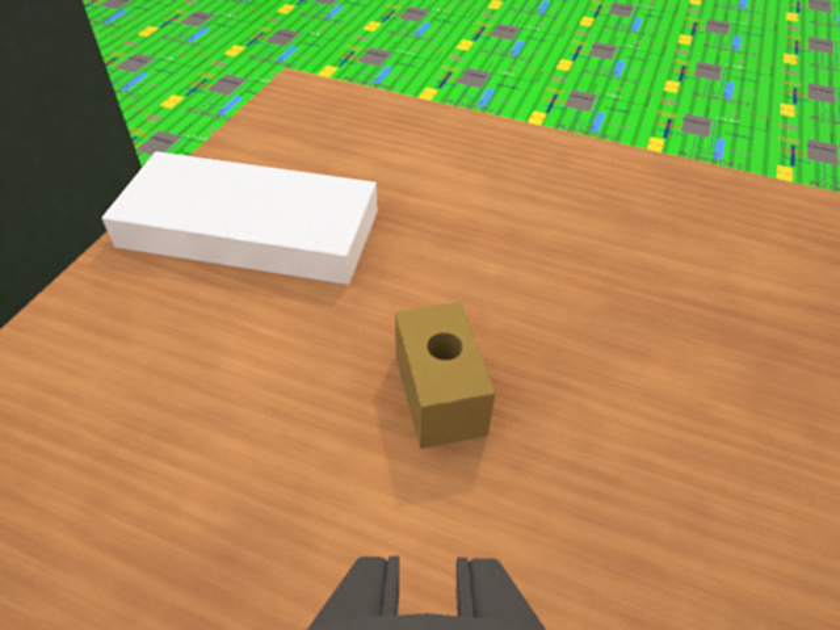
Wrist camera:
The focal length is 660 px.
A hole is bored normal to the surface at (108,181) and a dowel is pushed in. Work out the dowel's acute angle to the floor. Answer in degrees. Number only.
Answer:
0
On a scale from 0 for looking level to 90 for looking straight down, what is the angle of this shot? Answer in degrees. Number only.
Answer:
48
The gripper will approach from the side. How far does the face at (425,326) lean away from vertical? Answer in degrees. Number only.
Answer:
90
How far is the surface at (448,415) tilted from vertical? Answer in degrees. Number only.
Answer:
0
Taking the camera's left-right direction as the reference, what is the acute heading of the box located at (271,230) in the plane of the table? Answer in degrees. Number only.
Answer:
12
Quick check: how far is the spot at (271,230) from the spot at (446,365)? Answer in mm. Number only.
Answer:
164
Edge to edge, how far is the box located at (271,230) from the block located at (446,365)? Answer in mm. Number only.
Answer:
68
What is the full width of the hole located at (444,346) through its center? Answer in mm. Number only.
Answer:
19
